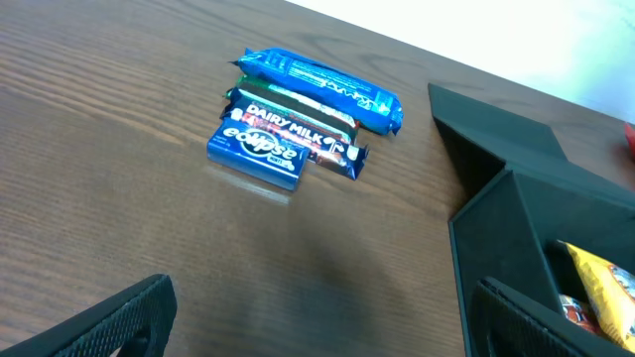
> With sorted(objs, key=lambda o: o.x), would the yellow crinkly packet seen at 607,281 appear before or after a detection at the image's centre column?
After.
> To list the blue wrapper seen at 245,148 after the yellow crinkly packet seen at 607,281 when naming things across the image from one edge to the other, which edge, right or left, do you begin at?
Right.
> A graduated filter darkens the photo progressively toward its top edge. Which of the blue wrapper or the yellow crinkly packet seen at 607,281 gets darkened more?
The blue wrapper.
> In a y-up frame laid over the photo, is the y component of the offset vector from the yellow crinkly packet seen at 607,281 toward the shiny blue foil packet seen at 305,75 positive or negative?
Positive.
